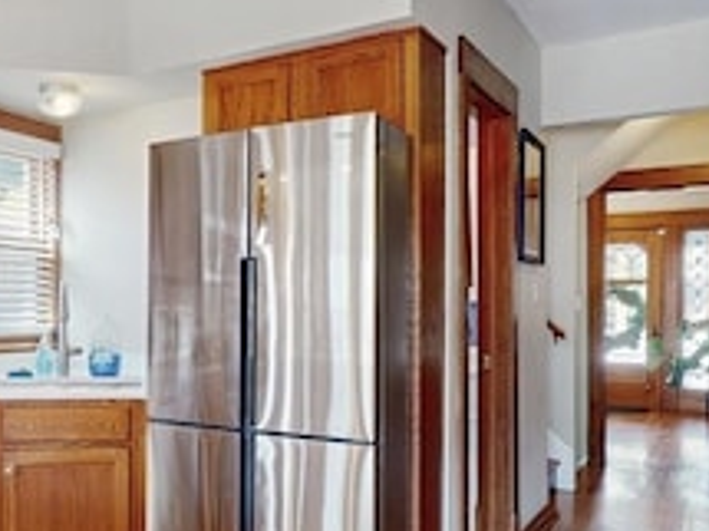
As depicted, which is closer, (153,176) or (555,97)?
(153,176)

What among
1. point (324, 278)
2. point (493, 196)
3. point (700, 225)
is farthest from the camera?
point (700, 225)

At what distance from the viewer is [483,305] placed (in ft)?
14.0

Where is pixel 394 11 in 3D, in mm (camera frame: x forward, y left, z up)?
(2934, -95, 810)

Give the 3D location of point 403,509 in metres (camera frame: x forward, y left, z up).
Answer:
(2.87, -0.13, -0.79)

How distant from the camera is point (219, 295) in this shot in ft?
9.35

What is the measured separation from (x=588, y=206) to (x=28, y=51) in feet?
17.4

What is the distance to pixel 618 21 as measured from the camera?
4622 millimetres

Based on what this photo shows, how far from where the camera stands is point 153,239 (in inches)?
118

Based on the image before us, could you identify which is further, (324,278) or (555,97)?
(555,97)

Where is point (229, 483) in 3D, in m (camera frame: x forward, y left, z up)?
(2.81, 0.42, -0.71)

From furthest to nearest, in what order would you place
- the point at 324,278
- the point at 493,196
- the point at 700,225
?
1. the point at 700,225
2. the point at 493,196
3. the point at 324,278

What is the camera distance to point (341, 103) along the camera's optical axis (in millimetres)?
3136

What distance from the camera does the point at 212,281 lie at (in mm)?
2867

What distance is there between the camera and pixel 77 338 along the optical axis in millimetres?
3976

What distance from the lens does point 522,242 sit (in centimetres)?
483

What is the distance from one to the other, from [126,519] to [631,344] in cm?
843

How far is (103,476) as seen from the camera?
3107 millimetres

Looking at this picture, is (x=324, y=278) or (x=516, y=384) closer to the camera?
(x=324, y=278)

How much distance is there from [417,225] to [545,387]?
7.93ft

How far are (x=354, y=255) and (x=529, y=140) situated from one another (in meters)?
2.53

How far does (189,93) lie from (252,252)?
125cm

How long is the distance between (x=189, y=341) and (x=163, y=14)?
1343mm
